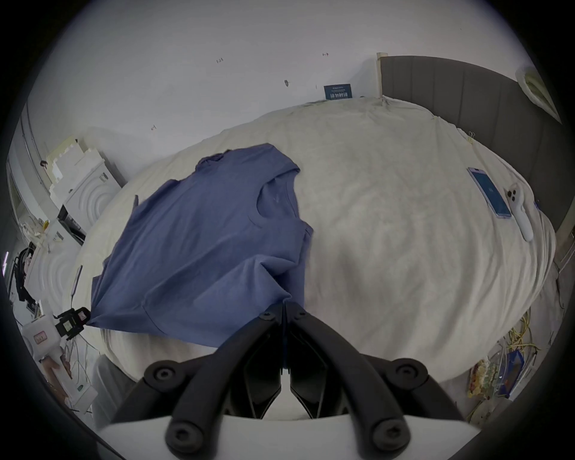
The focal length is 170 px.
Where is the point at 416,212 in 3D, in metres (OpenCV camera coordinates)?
(0.203, -0.029, 0.218)

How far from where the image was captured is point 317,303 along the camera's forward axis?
0.589ft

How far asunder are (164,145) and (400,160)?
1430 millimetres

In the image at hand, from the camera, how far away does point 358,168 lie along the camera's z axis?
0.311 metres

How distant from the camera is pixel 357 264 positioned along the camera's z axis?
196 mm

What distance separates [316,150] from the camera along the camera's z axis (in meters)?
0.391

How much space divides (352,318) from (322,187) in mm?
224

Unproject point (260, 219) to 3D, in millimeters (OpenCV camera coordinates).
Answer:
(-44, -18, 273)

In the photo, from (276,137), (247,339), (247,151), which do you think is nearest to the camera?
(247,339)

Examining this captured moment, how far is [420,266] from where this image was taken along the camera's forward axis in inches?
6.61

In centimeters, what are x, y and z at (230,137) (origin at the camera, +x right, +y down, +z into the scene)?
(-27.2, -44.2, 70.4)

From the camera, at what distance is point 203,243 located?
0.274 m

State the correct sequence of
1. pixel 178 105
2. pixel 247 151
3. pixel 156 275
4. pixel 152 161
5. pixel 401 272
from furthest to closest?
pixel 152 161 > pixel 178 105 > pixel 247 151 > pixel 156 275 > pixel 401 272

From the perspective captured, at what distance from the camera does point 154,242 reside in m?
0.308

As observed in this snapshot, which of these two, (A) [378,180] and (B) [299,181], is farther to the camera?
(B) [299,181]

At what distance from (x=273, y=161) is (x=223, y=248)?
9.49 inches

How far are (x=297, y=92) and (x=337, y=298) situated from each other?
3.696 ft

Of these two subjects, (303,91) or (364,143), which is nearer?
(364,143)

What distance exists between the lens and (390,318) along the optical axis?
14.6cm

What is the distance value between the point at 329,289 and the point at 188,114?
1281 mm

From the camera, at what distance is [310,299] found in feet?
0.605

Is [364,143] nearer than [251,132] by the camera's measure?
Yes

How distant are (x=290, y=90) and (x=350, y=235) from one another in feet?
3.420
